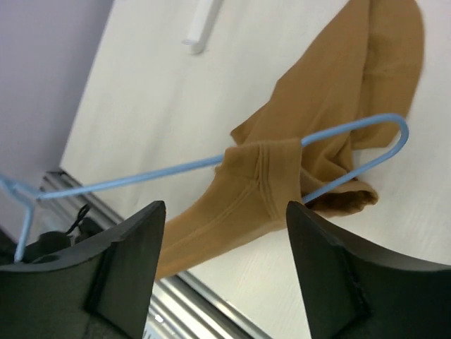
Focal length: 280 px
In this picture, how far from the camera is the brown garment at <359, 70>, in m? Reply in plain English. The brown garment at <359, 70> sits about 0.31 meters away.
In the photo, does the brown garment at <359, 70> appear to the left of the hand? Nope.
